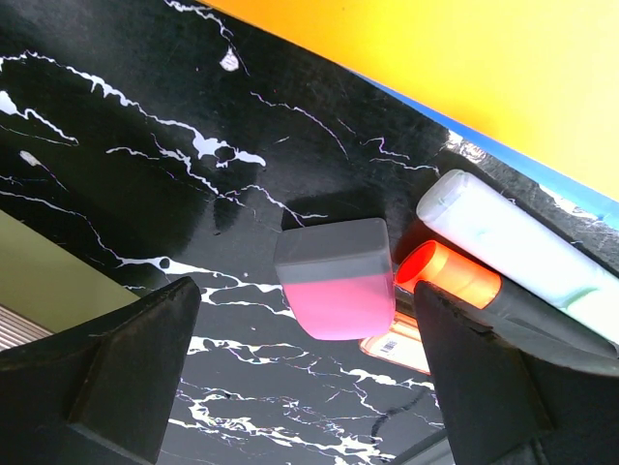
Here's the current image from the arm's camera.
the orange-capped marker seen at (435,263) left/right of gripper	Right.
